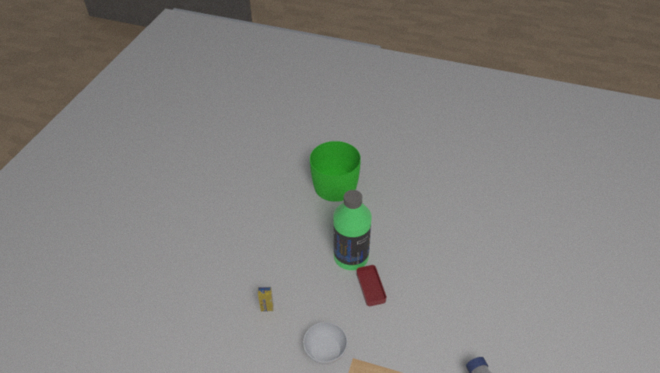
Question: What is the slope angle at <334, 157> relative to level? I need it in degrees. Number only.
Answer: 85

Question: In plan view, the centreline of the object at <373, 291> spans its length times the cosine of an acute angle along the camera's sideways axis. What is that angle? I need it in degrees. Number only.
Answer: 76

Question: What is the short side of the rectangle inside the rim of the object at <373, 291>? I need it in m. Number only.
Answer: 0.03

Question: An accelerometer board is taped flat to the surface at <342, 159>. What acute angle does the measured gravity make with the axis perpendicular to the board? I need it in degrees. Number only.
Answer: 85

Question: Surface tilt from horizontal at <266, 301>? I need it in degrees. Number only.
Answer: 90

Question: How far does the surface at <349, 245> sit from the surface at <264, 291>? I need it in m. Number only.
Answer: 0.16

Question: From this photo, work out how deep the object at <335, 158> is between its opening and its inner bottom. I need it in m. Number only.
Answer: 0.07

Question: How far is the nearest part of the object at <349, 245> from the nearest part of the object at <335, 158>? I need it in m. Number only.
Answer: 0.09

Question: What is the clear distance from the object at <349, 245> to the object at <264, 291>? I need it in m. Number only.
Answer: 0.13

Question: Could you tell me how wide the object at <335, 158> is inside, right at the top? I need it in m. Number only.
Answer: 0.09

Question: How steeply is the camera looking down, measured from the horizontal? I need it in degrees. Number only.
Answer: 47

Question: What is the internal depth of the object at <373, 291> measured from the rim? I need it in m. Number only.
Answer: 0.01

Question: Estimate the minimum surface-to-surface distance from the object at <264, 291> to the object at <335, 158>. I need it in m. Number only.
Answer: 0.24

